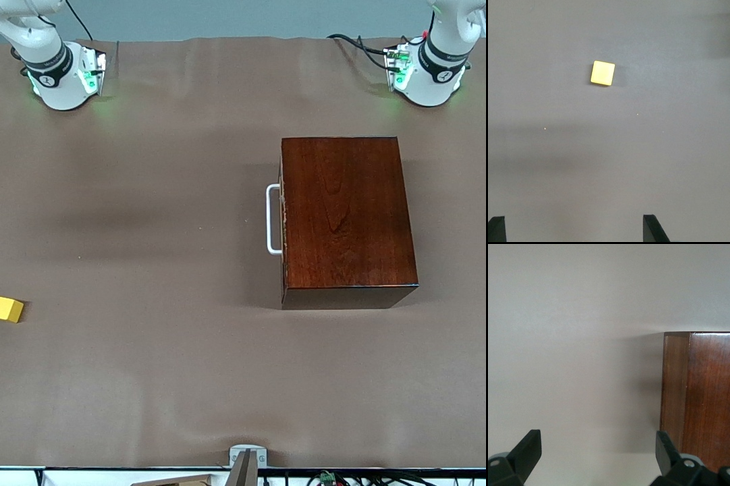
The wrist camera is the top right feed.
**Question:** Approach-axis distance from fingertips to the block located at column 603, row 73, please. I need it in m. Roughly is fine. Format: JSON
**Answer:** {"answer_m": 0.41}

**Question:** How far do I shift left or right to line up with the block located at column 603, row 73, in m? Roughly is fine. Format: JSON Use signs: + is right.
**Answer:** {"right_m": 0.05}

